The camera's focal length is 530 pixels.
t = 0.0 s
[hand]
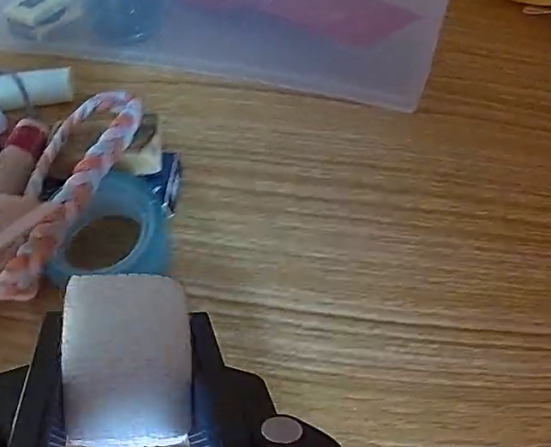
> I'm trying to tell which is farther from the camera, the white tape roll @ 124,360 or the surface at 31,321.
the surface at 31,321
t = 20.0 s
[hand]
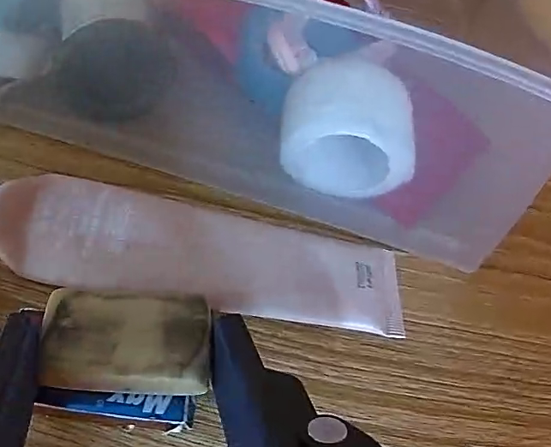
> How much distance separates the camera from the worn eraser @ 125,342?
0.115 m
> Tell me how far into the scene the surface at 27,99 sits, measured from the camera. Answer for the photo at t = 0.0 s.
0.202 m
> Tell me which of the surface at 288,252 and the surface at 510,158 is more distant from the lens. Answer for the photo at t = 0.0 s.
the surface at 510,158
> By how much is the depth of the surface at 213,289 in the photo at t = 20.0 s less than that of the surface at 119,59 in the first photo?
0.093 m
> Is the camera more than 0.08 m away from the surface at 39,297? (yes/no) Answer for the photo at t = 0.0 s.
yes
